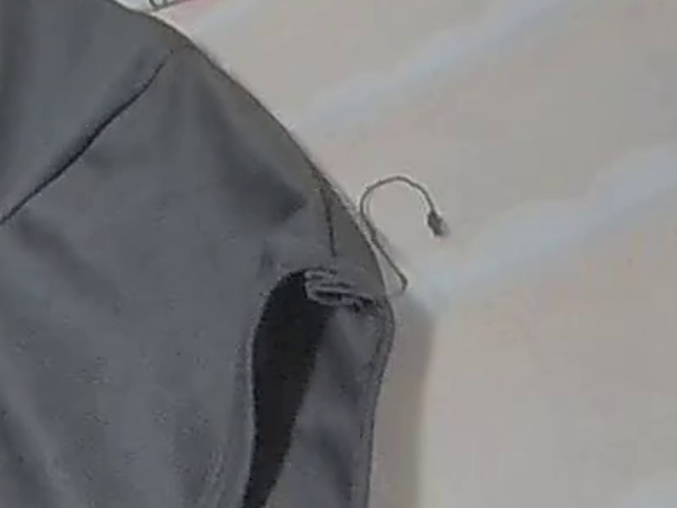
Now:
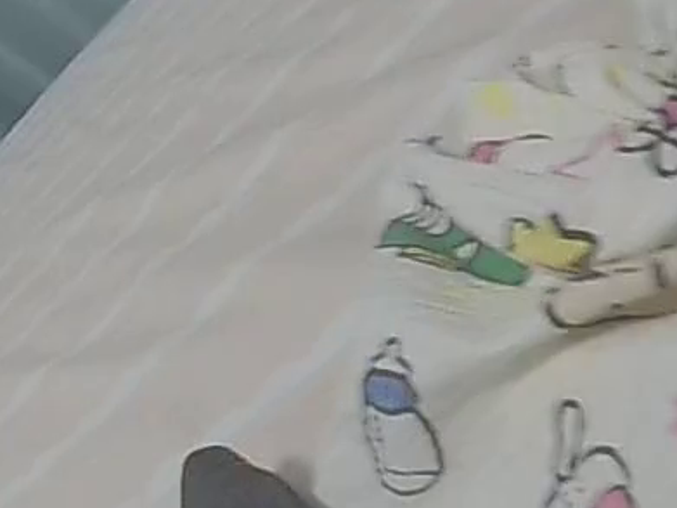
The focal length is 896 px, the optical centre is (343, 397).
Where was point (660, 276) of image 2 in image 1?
out of view
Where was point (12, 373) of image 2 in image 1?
out of view
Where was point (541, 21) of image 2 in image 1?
out of view
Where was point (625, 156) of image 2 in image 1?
out of view
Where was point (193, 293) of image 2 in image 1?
out of view
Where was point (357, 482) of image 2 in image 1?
out of view
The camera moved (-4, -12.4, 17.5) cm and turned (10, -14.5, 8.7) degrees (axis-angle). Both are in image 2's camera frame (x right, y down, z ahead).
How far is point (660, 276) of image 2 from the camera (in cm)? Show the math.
In image 1: out of view, so can't triangulate
Estimated depth ≈ 15.3 cm
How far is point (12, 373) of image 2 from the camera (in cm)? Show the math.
In image 1: out of view, so can't triangulate
Estimated depth ≈ 51.2 cm
